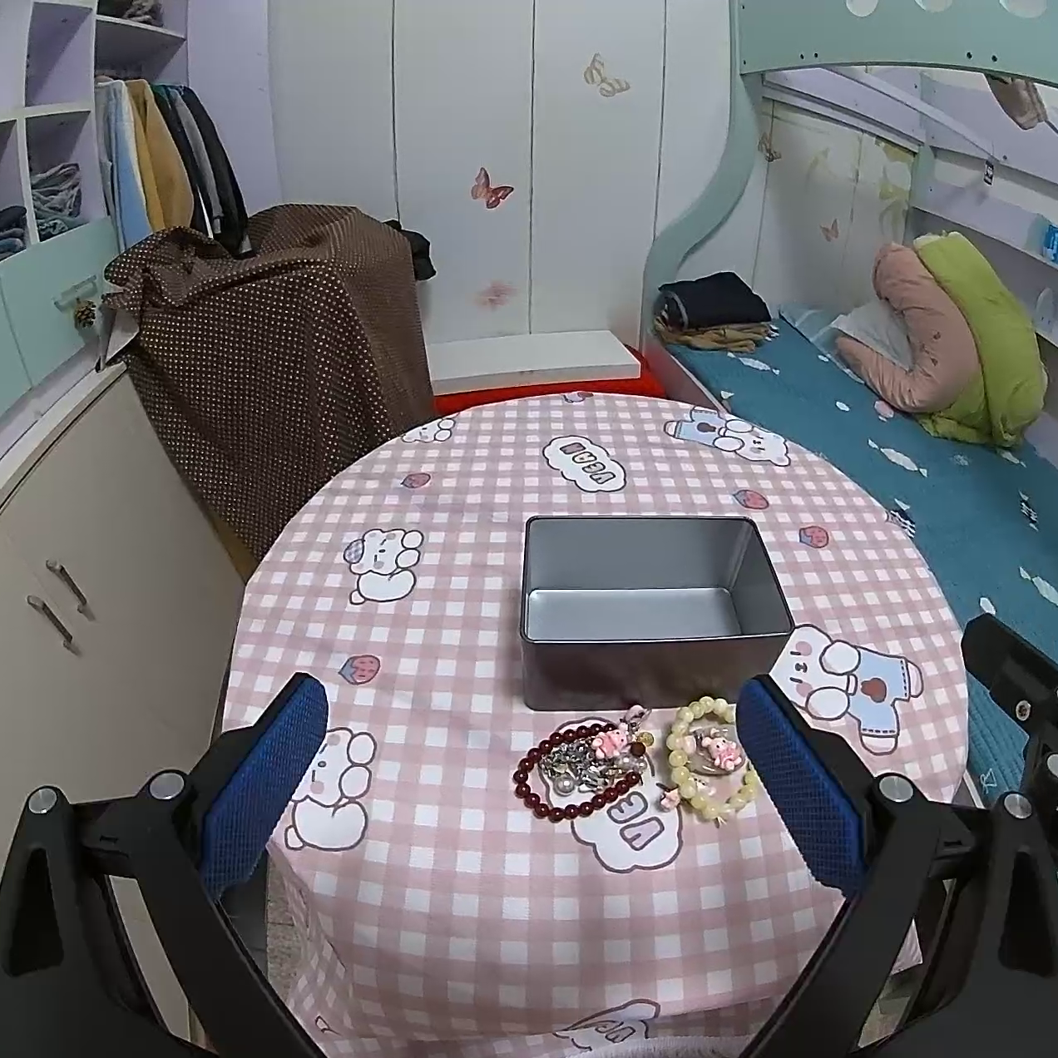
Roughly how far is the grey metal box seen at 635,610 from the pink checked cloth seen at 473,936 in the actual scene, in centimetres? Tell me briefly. roughly 22.8 cm
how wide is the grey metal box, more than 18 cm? nope
